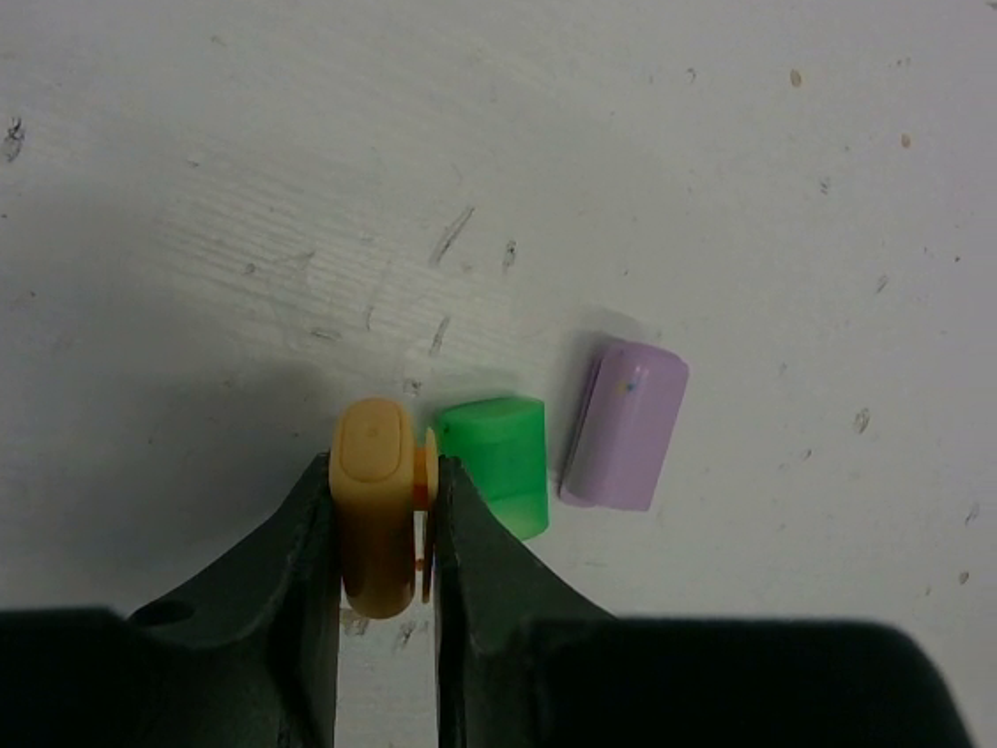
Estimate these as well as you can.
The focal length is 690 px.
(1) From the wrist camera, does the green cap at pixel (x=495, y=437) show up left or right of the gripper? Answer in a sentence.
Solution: To bring the tool in line with the green cap at pixel (x=495, y=437), nudge it right.
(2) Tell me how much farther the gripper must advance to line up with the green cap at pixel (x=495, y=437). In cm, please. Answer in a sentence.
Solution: Moving straight along its axis, the tool tip reaches the level of the green cap at pixel (x=495, y=437) after 0.8 cm.
